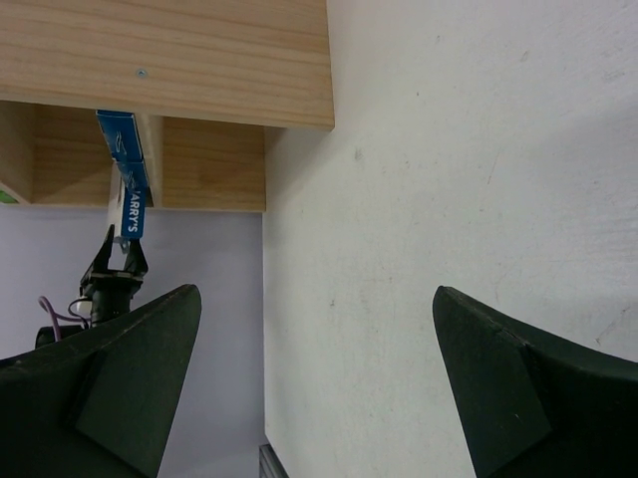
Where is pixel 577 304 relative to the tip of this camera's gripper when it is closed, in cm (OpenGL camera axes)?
(11.9, -1.1, -2.3)

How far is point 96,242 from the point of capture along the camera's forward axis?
0.762 meters

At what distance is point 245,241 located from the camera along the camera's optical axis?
86.7cm

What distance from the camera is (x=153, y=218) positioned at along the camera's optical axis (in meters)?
0.805

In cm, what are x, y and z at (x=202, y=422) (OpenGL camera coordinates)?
(-23.4, -38.0, -79.9)

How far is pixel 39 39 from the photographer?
36.4 cm

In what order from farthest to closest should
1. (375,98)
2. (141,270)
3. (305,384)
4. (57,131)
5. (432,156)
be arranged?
(57,131) → (141,270) → (305,384) → (375,98) → (432,156)

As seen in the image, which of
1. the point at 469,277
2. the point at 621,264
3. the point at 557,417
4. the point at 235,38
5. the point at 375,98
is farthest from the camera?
the point at 235,38

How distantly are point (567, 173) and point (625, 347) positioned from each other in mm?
77

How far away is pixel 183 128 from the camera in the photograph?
77.6cm

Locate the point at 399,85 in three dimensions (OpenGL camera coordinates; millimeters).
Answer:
(67, 124, -319)

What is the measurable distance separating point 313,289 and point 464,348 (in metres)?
0.405

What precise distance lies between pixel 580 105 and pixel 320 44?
1.183ft

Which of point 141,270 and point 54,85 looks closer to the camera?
point 54,85

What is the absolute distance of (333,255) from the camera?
1.482 feet

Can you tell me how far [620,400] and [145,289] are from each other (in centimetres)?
83.1

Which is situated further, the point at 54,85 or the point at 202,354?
the point at 202,354

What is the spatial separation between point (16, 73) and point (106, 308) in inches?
14.66

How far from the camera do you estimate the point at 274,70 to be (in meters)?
0.441

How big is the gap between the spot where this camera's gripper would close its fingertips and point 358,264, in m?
0.244

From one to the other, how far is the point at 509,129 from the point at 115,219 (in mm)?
611

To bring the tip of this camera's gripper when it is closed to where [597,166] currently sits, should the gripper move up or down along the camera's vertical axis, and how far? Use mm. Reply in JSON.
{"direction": "up", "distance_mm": 49}

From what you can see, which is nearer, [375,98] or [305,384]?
[375,98]

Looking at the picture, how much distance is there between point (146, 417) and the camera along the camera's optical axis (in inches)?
4.08

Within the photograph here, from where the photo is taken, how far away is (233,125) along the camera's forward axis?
2.676 feet

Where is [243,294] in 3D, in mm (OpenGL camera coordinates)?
(-159, -123, -854)

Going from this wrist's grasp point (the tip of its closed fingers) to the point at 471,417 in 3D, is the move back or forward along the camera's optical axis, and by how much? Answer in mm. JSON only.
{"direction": "back", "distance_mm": 39}
